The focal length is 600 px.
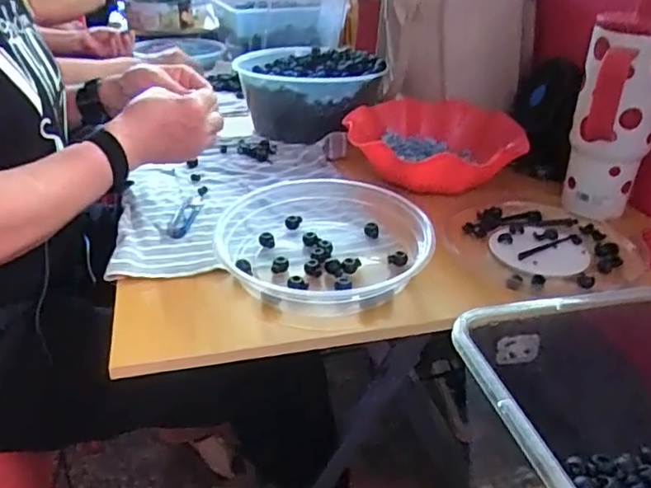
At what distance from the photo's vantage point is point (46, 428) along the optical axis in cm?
60.7

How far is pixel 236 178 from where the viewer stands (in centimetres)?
79.5

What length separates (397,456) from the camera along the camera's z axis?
2.797 feet

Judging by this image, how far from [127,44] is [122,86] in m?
0.737

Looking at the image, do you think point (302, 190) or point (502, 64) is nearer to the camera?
point (302, 190)

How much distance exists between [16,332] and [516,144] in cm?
69.7

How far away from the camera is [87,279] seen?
68.9 centimetres

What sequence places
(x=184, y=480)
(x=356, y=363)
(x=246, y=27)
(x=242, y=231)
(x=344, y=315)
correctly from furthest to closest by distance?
(x=246, y=27) > (x=184, y=480) > (x=356, y=363) > (x=242, y=231) > (x=344, y=315)

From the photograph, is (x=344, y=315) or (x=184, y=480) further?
(x=184, y=480)

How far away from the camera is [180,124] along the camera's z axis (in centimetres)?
65.4

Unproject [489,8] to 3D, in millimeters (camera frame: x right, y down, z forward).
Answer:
(288, -413, 1044)

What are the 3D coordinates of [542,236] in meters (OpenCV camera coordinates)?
(0.258, -0.008, 0.708)

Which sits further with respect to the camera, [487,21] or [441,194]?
[487,21]

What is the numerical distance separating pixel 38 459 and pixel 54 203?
0.971 ft

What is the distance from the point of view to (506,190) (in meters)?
0.825

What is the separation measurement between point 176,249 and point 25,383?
0.639 ft

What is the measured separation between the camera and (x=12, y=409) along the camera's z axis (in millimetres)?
589

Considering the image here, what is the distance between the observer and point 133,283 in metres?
0.558

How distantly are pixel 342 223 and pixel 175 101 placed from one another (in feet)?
0.760

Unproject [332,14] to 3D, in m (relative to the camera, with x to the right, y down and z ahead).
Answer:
(0.022, -0.755, 1.957)

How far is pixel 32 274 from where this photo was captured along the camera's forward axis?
2.061ft

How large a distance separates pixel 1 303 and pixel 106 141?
0.638ft

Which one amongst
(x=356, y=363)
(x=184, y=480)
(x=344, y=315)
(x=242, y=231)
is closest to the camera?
(x=344, y=315)
